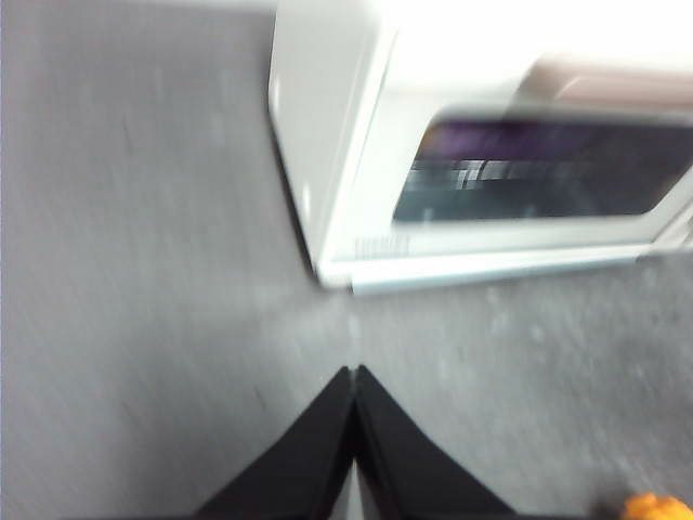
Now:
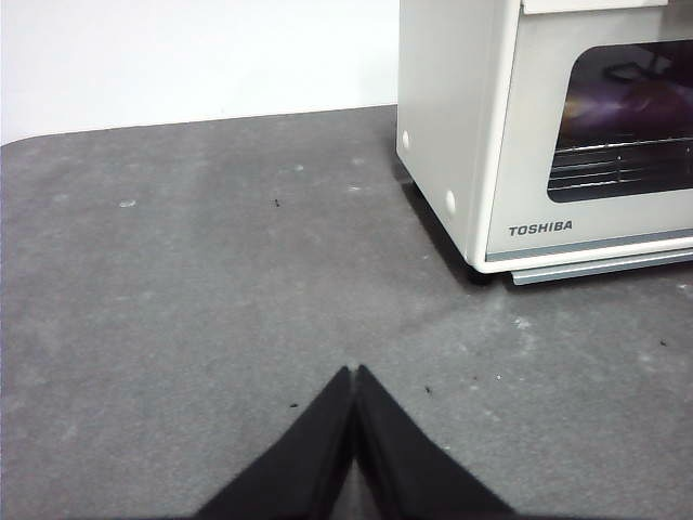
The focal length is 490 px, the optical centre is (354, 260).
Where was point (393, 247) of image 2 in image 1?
[248, 216]
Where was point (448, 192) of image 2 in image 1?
[306, 186]
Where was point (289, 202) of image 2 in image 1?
[140, 135]
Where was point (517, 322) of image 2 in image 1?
[348, 322]
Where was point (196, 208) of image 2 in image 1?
[23, 127]
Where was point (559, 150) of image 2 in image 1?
[410, 180]
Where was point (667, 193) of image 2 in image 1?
[494, 222]
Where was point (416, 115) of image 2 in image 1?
[287, 80]
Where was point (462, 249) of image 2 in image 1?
[311, 247]
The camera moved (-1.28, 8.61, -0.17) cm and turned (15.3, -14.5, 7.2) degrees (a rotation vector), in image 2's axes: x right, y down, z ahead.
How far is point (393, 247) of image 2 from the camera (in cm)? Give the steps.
Same point in image 1: (248, 216)
Lens distortion: small
Without the rotation = (248, 216) rotated by (-15.3, 14.5, -7.2) degrees = (377, 354)
Parallax in y = 354 - 247 = 107 px
Pixels from centre = 354 - 260 = 94 px
Depth = (focal length · move down - pixels from centre · move ahead) / parallax = (490 · 8.61 - 94 · (-0.17)) / 107 = (4218.9 - (-15.98)) / 107 = 4234.88 / 107 = 39.6 cm
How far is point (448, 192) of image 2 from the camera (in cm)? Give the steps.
Same point in image 1: (306, 186)
Lens distortion: small
Without the rotation = (306, 186) rotated by (-15.3, 14.5, -7.2) degrees = (431, 317)
Parallax in y = 317 - 192 = 125 px
Pixels from centre = 317 - 260 = 57 px
Depth = (focal length · move down - pixels from centre · move ahead) / parallax = (490 · 8.61 - 57 · (-0.17)) / 125 = (4218.9 - (-9.69)) / 125 = 4228.59 / 125 = 33.8 cm
